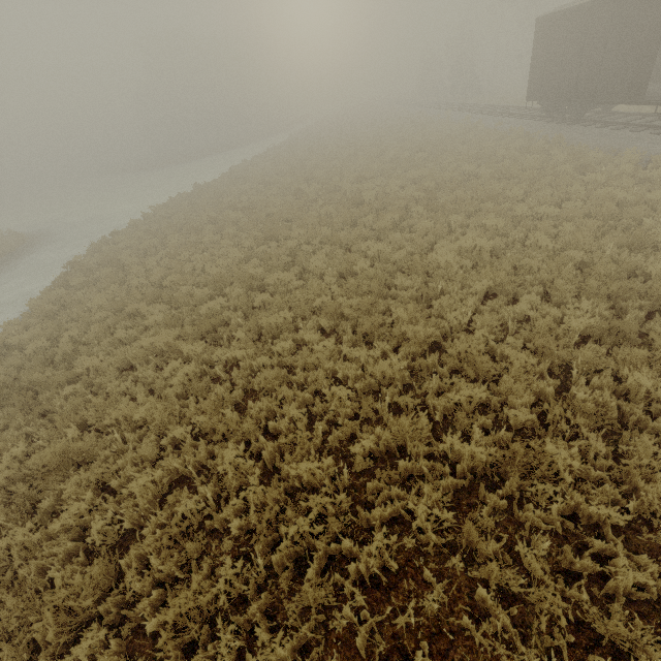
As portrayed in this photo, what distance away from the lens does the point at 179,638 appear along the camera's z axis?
3.67 metres

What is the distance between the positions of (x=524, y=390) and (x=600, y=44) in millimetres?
18039

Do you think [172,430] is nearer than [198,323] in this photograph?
Yes

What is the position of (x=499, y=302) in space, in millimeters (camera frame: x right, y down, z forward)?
(3868, -651, 7570)

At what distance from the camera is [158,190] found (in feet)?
111

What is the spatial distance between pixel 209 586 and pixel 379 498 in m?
2.38

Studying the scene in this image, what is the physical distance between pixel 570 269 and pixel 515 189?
599 cm

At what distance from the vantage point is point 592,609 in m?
3.21

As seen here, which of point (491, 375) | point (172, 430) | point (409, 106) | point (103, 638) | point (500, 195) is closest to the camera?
point (103, 638)

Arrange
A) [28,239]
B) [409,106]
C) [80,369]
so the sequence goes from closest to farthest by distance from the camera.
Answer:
1. [80,369]
2. [28,239]
3. [409,106]

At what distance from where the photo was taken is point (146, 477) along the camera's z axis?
5.15m

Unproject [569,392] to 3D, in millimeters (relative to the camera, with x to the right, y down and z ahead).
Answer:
(3821, 998, 5281)

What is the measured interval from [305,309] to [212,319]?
2.42m

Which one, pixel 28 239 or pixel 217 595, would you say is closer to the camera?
pixel 217 595

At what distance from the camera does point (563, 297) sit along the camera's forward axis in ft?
23.3

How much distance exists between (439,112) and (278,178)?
19924 mm

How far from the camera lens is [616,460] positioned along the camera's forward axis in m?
4.57

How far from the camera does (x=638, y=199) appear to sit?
9.96m

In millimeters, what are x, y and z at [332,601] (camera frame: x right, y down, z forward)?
(18, 3235, 3943)

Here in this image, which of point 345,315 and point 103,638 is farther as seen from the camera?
point 345,315
